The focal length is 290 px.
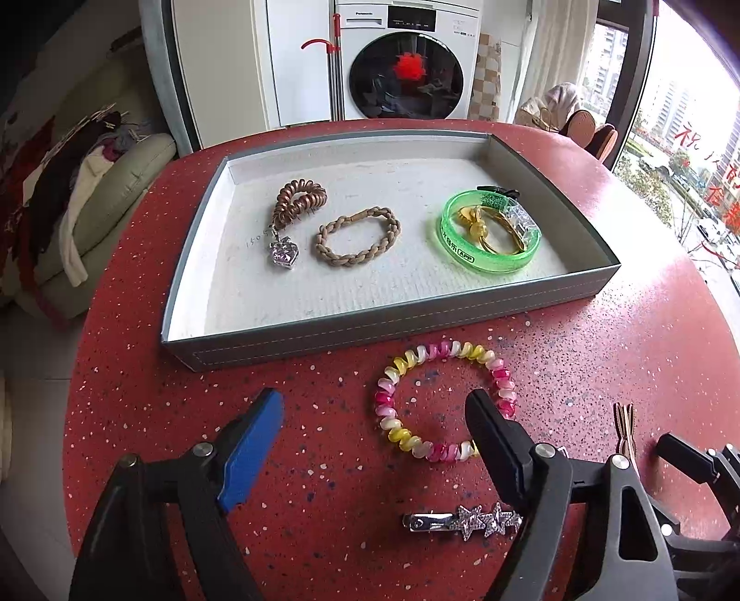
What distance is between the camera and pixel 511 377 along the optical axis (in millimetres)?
142

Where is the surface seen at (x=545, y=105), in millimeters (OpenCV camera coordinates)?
(647, -790, 699)

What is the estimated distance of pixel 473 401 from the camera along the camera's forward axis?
100mm

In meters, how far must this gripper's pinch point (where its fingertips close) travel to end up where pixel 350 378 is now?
0.02

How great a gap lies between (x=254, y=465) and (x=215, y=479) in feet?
0.07

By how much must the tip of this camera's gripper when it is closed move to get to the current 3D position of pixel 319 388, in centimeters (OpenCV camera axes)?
(-2.7, 0.2, 0.9)

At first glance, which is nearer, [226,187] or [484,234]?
[484,234]

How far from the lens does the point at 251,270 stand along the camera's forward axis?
0.18m

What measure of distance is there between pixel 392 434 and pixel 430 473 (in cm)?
2.7

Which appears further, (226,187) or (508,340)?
(226,187)

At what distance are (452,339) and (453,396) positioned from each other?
33 mm

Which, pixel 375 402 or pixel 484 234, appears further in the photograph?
pixel 484 234

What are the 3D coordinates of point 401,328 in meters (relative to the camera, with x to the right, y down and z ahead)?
(0.014, 0.006, 0.142)

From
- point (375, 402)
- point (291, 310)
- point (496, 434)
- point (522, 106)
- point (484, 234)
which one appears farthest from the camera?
point (522, 106)

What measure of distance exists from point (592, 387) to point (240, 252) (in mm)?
257

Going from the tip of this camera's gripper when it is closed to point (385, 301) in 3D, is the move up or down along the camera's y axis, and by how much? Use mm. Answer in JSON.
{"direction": "up", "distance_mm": 43}

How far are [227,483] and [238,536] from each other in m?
0.07

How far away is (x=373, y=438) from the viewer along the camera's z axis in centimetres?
12.6

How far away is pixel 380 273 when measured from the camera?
0.18m

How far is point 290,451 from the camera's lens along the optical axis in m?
0.12

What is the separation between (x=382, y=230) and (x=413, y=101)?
1183 mm

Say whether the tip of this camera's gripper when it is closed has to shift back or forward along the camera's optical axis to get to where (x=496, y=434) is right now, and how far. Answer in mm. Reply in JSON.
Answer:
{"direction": "back", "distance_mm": 50}

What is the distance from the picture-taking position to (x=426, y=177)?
246 millimetres

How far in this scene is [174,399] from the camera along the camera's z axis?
0.13 meters

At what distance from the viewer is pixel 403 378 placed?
142mm

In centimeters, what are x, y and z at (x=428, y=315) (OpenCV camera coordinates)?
(2.7, 0.0, 13.7)

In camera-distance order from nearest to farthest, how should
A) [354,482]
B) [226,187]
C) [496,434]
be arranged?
1. [496,434]
2. [354,482]
3. [226,187]
